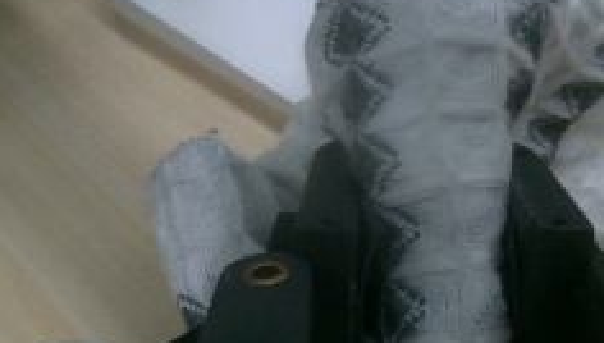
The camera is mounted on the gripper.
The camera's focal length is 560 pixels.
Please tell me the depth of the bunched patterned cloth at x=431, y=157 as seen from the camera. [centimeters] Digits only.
7.4

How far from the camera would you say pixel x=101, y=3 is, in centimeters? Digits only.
21.5

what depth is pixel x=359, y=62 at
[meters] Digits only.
0.077

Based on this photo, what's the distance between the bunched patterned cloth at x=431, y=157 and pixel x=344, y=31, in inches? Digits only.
0.9

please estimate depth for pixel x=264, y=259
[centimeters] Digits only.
7.1

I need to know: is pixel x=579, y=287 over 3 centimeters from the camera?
Yes

